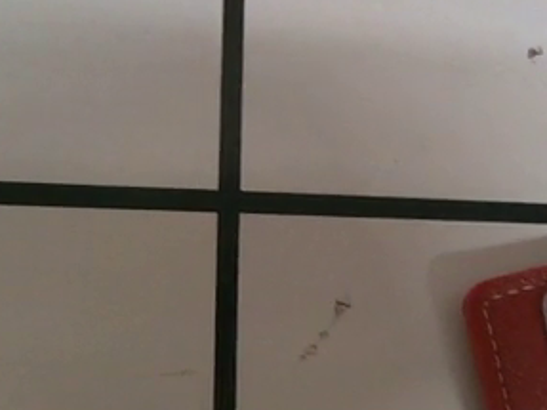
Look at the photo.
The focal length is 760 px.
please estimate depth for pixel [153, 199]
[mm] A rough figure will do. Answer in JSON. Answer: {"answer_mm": 131}
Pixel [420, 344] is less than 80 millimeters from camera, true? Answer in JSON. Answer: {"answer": false}
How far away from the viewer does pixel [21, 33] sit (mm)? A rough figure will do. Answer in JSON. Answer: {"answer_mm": 132}
